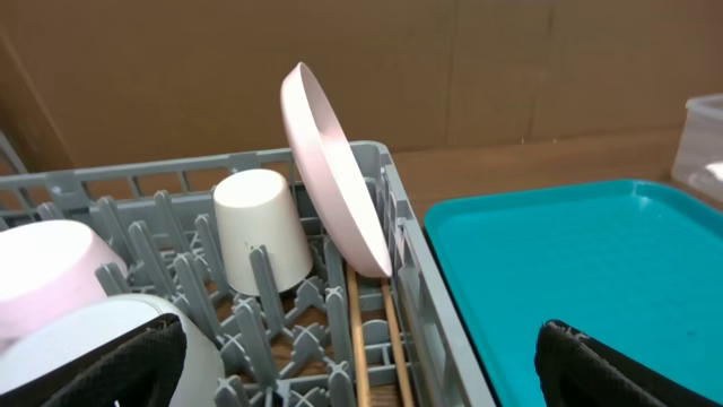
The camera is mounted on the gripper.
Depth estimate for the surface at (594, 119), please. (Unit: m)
0.615 m
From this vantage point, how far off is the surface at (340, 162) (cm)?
37.6 cm
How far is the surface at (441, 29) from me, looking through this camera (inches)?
20.6 in
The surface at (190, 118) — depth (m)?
0.565 m
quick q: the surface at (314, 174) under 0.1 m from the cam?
no
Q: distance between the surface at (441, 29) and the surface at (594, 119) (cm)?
31.3 cm
